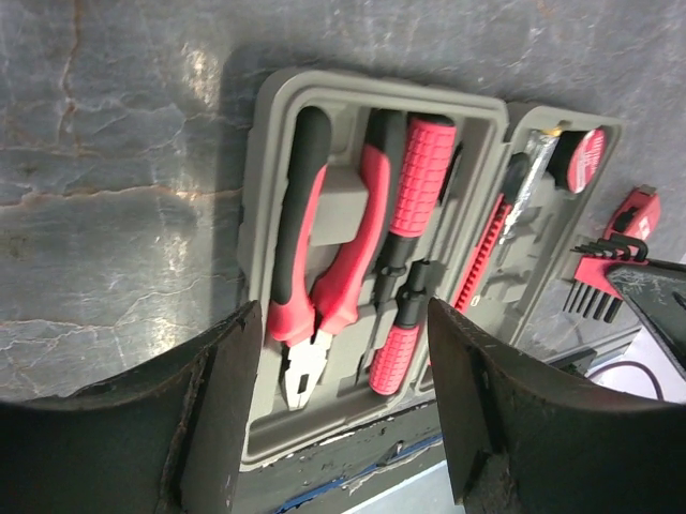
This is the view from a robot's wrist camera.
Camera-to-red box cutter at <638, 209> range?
Roughly 15 inches.
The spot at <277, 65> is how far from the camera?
Roughly 6 inches.
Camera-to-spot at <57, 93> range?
Roughly 5 inches.
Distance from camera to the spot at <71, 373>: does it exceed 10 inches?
No.
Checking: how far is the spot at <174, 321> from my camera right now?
Roughly 7 inches.
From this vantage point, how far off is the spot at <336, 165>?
Roughly 7 inches.
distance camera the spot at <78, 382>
Roughly 7 inches.
